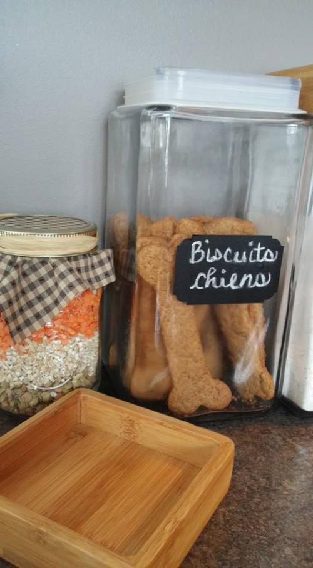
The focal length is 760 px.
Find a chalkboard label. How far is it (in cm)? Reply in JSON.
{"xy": [227, 269], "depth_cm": 55.5}
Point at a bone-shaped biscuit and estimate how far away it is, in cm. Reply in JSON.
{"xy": [243, 327], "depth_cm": 58.2}
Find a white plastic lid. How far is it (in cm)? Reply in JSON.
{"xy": [216, 90], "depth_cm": 53.0}
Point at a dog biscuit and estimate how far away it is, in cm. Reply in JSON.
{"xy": [181, 338], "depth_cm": 56.2}
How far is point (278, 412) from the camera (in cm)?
61.1
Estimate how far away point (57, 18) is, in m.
0.59
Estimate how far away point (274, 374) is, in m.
0.61
